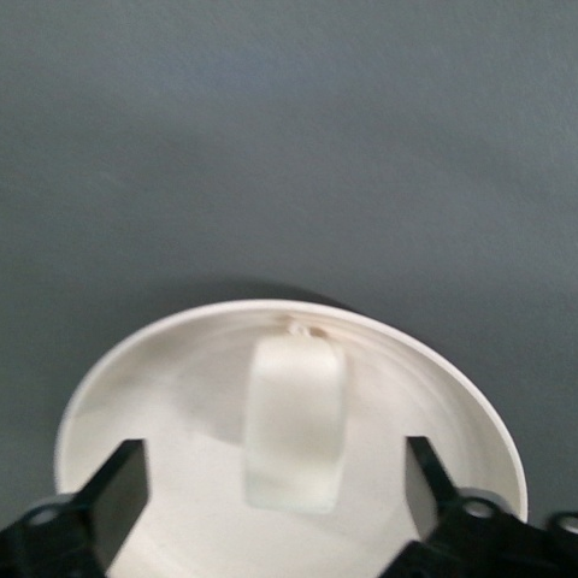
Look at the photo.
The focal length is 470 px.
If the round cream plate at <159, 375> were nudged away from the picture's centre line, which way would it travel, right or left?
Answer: left
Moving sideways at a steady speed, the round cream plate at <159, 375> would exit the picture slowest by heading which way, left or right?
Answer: right
